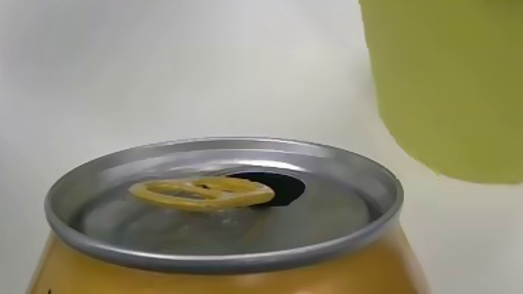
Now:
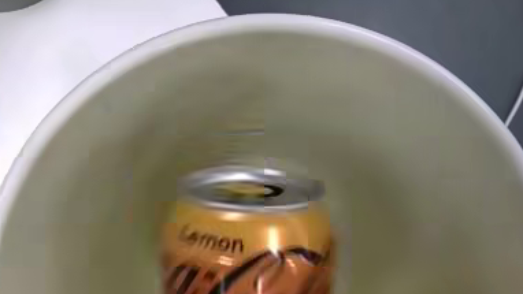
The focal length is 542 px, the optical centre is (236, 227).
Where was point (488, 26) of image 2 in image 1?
out of view
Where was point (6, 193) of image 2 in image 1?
out of view
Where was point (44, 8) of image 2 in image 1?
out of view
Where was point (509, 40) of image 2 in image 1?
out of view
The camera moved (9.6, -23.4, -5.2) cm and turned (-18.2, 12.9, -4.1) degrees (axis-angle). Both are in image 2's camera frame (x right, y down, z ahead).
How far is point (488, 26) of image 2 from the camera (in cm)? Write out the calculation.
In image 1: out of view, so can't triangulate
Depth by eye ~ 105.3 cm
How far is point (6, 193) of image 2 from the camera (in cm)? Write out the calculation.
In image 1: out of view, so can't triangulate
Depth by eye ~ 18.4 cm
